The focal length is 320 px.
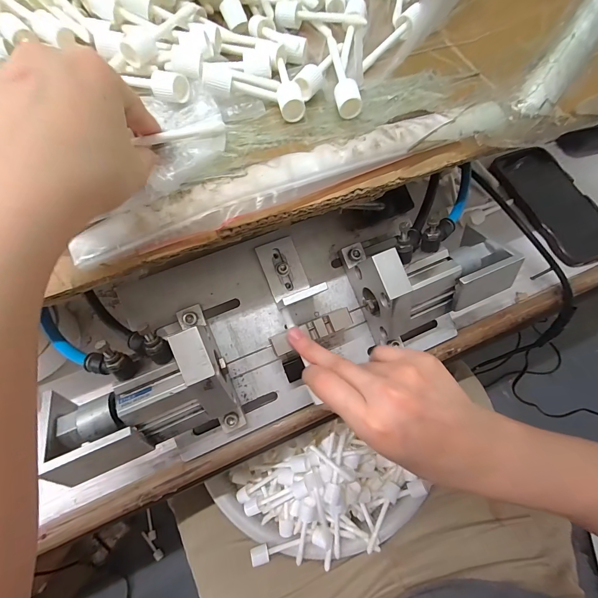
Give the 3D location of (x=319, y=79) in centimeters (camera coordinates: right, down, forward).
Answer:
(1.6, -16.9, 24.2)

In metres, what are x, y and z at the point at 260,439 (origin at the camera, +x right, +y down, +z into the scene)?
(-0.035, 0.125, 0.283)

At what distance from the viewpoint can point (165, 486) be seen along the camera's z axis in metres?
0.271

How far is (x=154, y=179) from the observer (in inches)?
7.12

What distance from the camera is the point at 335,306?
29.8 centimetres

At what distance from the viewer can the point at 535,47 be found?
0.874 feet

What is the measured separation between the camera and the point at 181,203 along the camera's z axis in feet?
0.634

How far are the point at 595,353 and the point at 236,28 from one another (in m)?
1.430

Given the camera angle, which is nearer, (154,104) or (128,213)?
(128,213)

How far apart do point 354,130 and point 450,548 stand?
1.413ft

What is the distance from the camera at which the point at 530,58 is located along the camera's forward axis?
26.0 centimetres

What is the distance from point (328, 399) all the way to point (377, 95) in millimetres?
241

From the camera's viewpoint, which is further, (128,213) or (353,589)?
(353,589)

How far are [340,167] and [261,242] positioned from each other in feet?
0.359

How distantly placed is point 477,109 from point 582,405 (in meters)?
1.403

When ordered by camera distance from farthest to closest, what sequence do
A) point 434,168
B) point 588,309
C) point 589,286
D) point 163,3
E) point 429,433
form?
point 588,309, point 589,286, point 163,3, point 434,168, point 429,433

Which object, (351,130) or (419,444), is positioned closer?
(419,444)

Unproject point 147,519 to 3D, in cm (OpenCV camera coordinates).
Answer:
(-41.2, 59.8, 85.7)

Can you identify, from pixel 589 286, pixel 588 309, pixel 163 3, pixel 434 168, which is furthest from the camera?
pixel 588 309

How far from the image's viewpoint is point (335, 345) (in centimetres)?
29.7

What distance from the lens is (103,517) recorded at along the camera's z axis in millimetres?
259

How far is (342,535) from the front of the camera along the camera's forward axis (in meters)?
0.387

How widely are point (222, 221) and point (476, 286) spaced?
206mm
